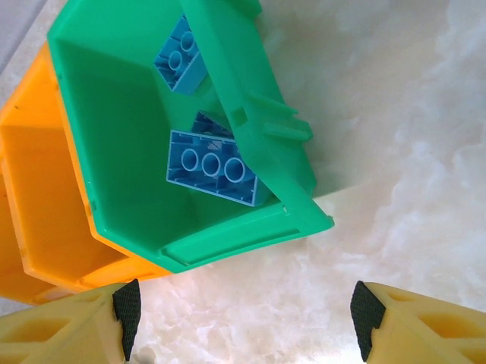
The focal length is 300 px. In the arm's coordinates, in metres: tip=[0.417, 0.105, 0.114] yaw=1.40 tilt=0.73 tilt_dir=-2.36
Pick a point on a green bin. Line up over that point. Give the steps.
Green bin: at (114, 128)
Spot straight below the gripper: (345, 237)
Gap right in the picture ≈ -0.138 m
Gap up in the picture ≈ 0.069 m
Picture right, in the arm's axes = (cos(yaw), sin(yaw)) = (cos(1.40), sin(1.40)) = (0.170, 0.985)
Picture up, in the arm's axes = (-sin(yaw), cos(yaw)) = (-0.985, 0.170)
Move = gap right × picture right + gap up × picture up = -0.138 × (0.170, 0.985) + 0.069 × (-0.985, 0.170) = (-0.091, -0.124) m
Target = tip + move = (0.417, 0.105) + (-0.091, -0.124) = (0.326, -0.019) m
Length of the move = √((-0.091)² + (-0.124)²) = 0.154 m
Already lined up (within 0.02 m)? 0.154 ≥ 0.02, so no
